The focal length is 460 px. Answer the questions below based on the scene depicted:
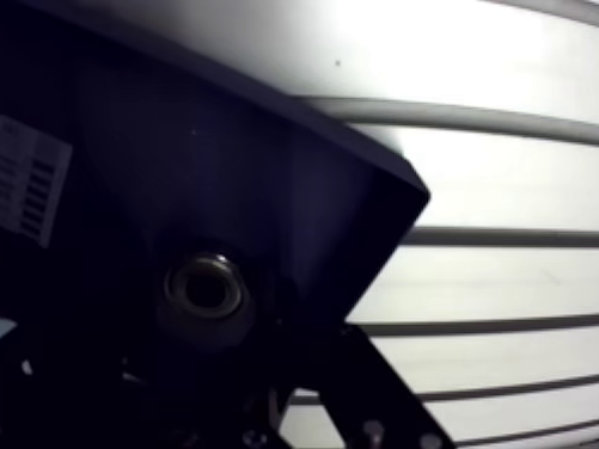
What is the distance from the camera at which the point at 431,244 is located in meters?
0.187

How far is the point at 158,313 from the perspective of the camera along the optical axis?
7.16 inches

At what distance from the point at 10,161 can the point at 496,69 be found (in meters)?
0.191

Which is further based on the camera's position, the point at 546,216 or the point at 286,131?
the point at 546,216

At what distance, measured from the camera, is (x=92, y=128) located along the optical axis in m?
0.153

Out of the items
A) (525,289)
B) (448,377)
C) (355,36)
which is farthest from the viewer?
(448,377)

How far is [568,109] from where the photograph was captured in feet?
0.513

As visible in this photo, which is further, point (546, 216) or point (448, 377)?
point (448, 377)

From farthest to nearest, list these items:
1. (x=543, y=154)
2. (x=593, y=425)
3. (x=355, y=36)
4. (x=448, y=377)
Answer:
(x=593, y=425) → (x=448, y=377) → (x=543, y=154) → (x=355, y=36)

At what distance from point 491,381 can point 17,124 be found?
10.25 inches

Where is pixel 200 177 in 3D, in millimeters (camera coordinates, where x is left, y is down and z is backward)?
(36, -17, -163)

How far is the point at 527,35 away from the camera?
14.4 cm

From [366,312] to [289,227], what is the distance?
0.188ft

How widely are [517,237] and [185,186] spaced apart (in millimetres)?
142

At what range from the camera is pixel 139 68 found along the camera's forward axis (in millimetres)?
145

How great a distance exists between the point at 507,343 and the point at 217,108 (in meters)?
0.180

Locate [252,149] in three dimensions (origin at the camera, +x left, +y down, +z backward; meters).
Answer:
(0.016, -0.026, -0.160)

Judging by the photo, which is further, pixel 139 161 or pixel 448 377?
pixel 448 377

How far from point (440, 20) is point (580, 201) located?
10.2 centimetres

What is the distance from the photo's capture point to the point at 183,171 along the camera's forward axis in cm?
16.2

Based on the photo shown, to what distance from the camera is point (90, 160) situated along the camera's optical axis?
0.519 feet

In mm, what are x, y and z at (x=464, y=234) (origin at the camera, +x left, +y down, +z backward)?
(-70, 4, -186)

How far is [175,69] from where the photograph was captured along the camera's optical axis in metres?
0.146
